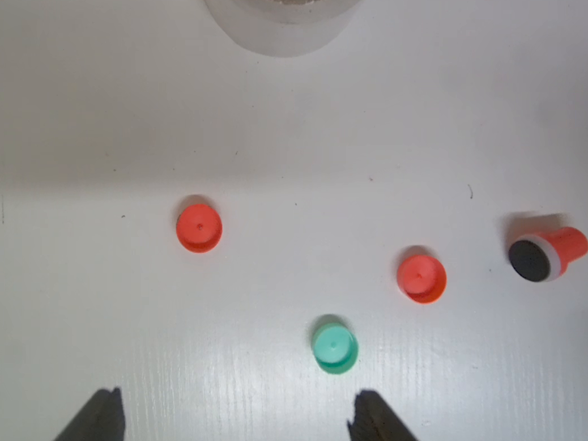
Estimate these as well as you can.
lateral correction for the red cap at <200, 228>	left
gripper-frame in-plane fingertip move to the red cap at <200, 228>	22 millimeters to the left, 27 millimeters down
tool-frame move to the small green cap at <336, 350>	58 millimeters to the right, 90 millimeters down, 99 millimeters forward
